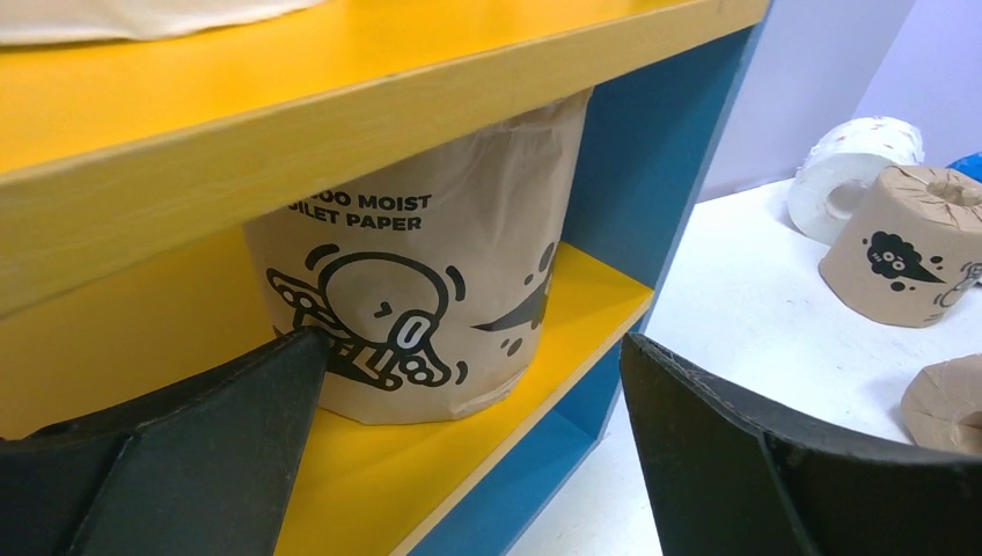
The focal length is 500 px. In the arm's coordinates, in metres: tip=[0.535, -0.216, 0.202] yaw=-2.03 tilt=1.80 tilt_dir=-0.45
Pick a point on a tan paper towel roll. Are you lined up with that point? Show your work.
Tan paper towel roll: pixel (901, 263)
Going straight down, the gripper lands at: (470, 341)
Error right in the picture: about 0.363 m
Error up in the picture: about 0.236 m
Picture right, in the arm's axes = (cos(yaw), sin(yaw)) = (cos(-2.03), sin(-2.03)) = (-0.443, -0.896)
Picture up, in the arm's axes = (-sin(yaw), cos(yaw)) = (0.896, -0.443)
Move = error right * picture right + error up * picture up = 0.363 * (-0.443, -0.896) + 0.236 * (0.896, -0.443) = (0.051, -0.430) m
Target = tip + move = (0.535, -0.216) + (0.051, -0.430) = (0.586, -0.646) m
Distance to move = sqrt(0.051^2 + (-0.430)^2) = 0.433 m
Lined up (within 0.02 m)? 0.433 >= 0.02, so no
